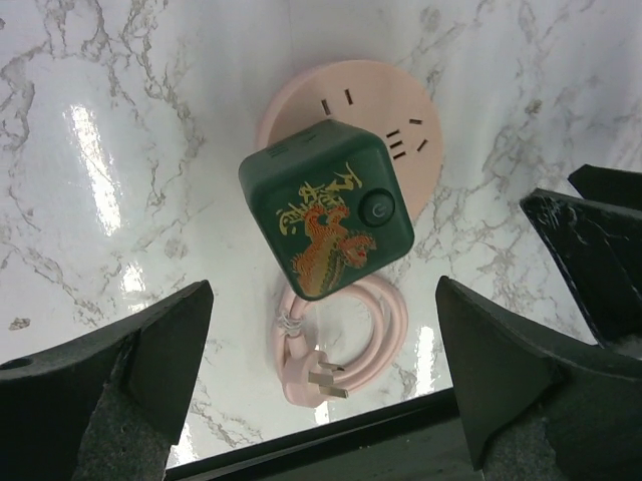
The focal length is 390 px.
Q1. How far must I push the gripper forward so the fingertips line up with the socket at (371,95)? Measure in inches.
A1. 4.0 inches forward.

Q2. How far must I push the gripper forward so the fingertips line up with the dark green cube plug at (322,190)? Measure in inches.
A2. 1.0 inches forward.

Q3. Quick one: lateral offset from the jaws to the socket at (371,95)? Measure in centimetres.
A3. 2.4 centimetres to the right, approximately.

